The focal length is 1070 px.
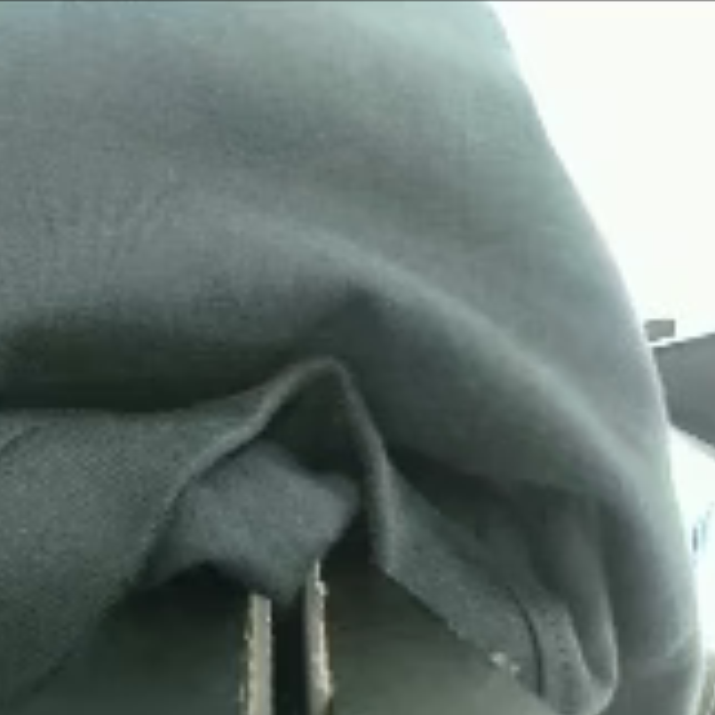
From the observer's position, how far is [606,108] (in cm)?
49.5

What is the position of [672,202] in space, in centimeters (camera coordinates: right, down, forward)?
(17.8, -8.8, 61.7)

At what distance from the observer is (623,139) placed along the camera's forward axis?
1.718ft

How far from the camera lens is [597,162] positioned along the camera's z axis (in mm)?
498

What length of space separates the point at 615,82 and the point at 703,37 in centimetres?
14.1

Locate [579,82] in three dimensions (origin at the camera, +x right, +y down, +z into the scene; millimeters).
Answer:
(94, -117, 461)

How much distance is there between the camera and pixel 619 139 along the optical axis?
51.9cm

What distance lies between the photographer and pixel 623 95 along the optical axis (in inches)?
20.12

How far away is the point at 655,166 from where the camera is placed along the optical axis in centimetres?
57.7

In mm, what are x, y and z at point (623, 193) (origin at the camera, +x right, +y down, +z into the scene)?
(132, -81, 539)

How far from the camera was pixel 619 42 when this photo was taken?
49.4 centimetres

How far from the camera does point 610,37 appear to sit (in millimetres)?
482

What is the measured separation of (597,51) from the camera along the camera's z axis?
0.472 meters
